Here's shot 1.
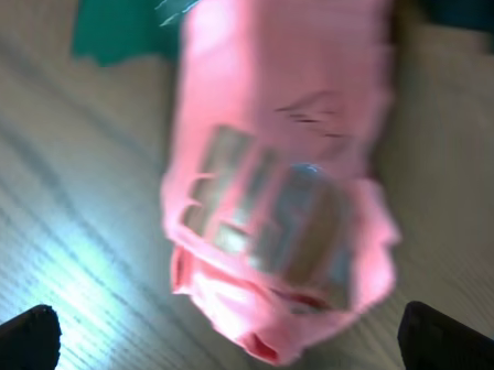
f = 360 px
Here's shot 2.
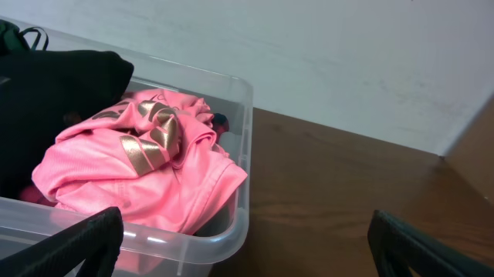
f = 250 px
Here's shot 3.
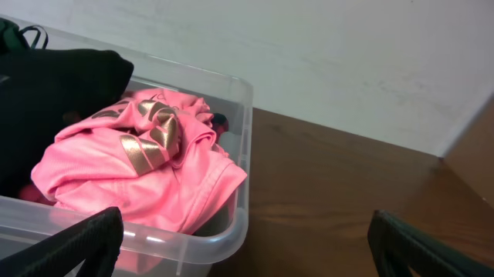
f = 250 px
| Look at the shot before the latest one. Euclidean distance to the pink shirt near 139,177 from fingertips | 4 inches |
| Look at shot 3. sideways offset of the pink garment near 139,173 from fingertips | 3 inches to the left |
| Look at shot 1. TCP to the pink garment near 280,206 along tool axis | 4 inches |
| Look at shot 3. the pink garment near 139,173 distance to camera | 6 inches |
